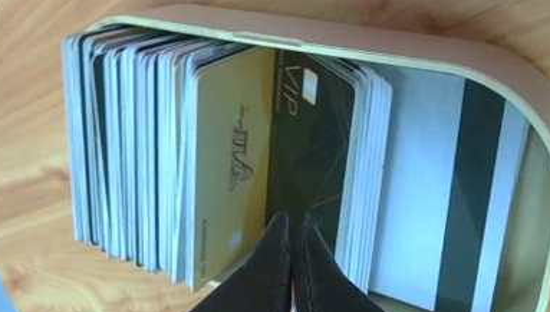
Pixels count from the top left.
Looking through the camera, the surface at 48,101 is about 13.0 in away.
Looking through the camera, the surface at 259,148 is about 9.5 in away.
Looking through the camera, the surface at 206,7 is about 9.4 in away.
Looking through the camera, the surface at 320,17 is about 9.1 in away.
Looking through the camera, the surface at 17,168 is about 14.4 in away.
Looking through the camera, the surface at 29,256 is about 15.4 in away.
